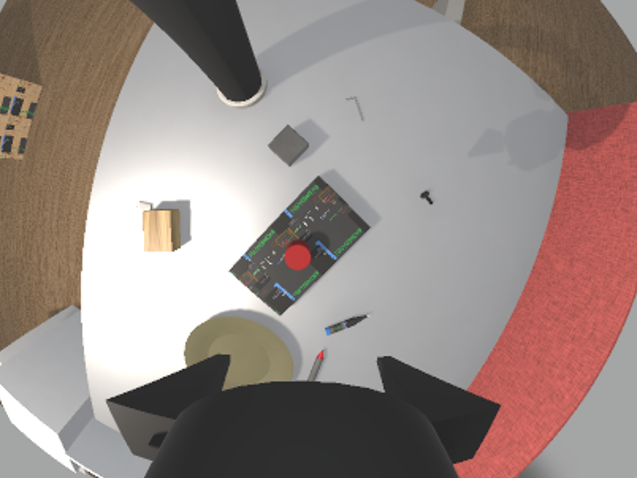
Q1. Give the depth of the block @ x=289, y=146 relative to the camera. A rough figure will do. Don't use digits.
A1. Sixteen inches

Q2. depth of the plate @ x=244, y=349
A rough figure will do. Don't use digits.
A2. Twenty inches

Q3. Tell which is farther away: the marker @ x=344, y=325 or the cylinder @ x=298, y=255.
A3. The marker

Q4. Please compute the straight-line distance between the marker @ x=344, y=325 and the plate @ x=244, y=349. A rough figure will do. Don't use digits.
A4. Eight inches

Q5. Check: the box @ x=308, y=225 nearer than 9.9 inches to camera? (yes/no)
A5. No

Q6. Which is more close to camera, the spot at pixel x=522, y=57 or the spot at pixel x=588, y=287?
A6. The spot at pixel x=588, y=287

Q7. What's the depth of the spot at pixel x=400, y=190 in this frame? A rough figure will do. Don't use digits.
A7. Nineteen inches

Q8. Which of the spot at pixel x=34, y=290 or the spot at pixel x=439, y=185 is the shorter distance from the camera?
A8. The spot at pixel x=439, y=185

